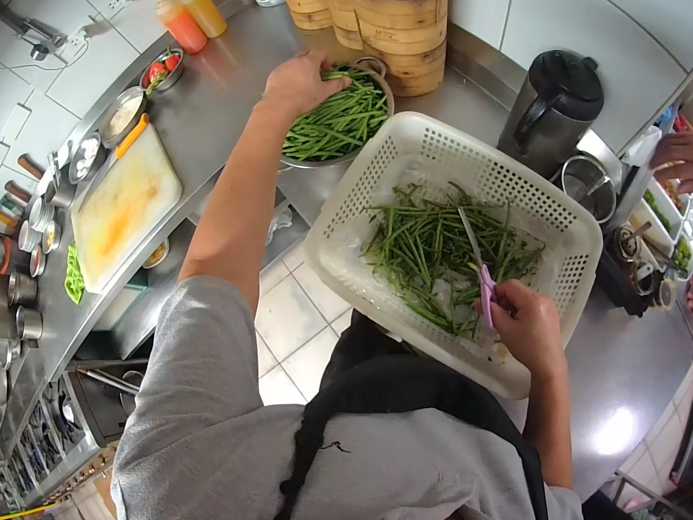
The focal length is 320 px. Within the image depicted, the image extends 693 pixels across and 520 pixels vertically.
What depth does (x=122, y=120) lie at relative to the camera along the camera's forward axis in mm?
732

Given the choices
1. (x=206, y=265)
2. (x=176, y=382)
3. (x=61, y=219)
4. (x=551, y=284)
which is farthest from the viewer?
(x=61, y=219)

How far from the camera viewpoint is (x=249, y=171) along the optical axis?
32.9 centimetres

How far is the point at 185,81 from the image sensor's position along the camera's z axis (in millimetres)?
785

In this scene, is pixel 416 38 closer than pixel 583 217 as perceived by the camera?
No

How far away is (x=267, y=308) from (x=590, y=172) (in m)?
1.373

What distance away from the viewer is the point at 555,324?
1.049 ft

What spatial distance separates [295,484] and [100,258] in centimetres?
76.7

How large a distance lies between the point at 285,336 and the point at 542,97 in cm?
134.5

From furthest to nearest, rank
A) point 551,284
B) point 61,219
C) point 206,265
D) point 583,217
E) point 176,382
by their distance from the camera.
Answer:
point 61,219, point 551,284, point 583,217, point 206,265, point 176,382

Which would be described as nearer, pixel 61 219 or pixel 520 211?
pixel 520 211

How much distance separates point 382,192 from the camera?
49.7cm

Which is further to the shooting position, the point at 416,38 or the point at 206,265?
the point at 416,38

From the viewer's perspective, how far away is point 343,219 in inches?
18.57

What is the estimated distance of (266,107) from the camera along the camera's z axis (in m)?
0.365

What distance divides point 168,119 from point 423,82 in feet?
2.480

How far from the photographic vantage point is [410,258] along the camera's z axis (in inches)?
19.68

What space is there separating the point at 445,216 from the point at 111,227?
2.529 ft

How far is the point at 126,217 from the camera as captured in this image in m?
0.621

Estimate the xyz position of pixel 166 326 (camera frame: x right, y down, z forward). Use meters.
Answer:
(-0.150, 0.056, 0.228)

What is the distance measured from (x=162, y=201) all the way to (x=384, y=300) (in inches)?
20.59

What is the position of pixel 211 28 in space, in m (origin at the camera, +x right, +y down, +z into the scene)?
(-0.421, -0.734, 0.727)

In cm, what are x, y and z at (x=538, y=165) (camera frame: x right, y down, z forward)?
(31.3, -15.4, 42.9)
